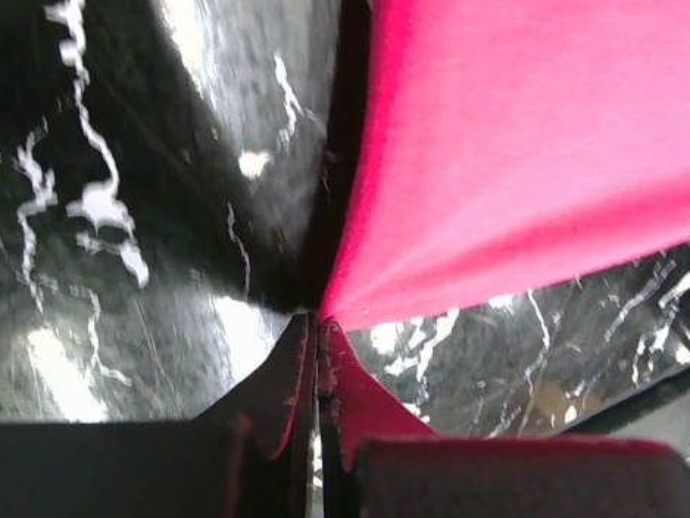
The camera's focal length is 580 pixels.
Q: Report the depth value at the magenta t-shirt seen at 559,93. Tell me briefly.
A: Roughly 138 millimeters from the viewpoint.
Q: Does point 433,368 appear closer to the camera than point 427,144 in this picture? (yes/no)
A: no
Q: What's the camera's distance to point 390,327? Tell me briefly.
A: Depth: 177 millimeters.
Q: Find the depth of point 536,16. Tell me briefly.
A: 122 millimeters.
Q: Depth of point 300,348 from the viewer? Tell me briefly.
A: Point 300,348 sits about 117 millimeters away.
Q: Guess how far point 356,81 is from the lens. Tell me briefly.
A: About 119 millimeters.
Q: What distance separates point 87,312 from the camera? Tell me briefly.
A: I'd say 123 millimeters.
